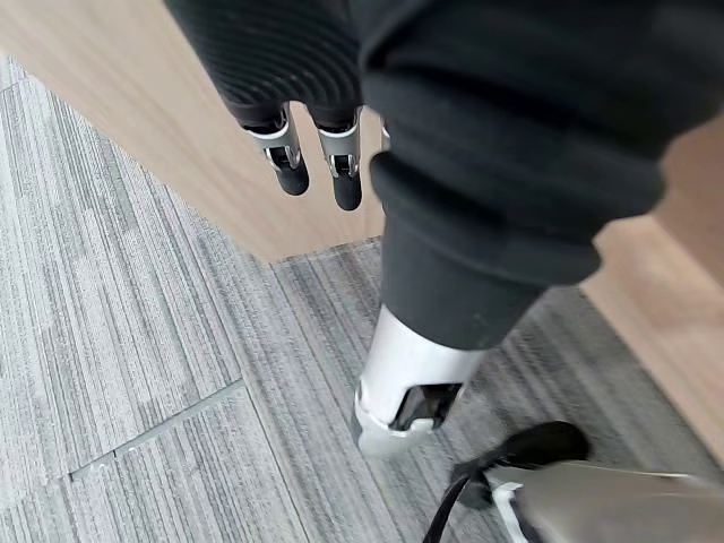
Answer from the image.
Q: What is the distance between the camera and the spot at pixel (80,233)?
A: About 0.676 metres.
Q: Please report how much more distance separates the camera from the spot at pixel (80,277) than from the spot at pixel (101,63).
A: About 0.419 metres.
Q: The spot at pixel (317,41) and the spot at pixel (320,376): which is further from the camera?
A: The spot at pixel (320,376).
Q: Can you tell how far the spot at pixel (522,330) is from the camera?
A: About 0.521 metres.
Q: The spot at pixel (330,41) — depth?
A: About 0.075 metres.
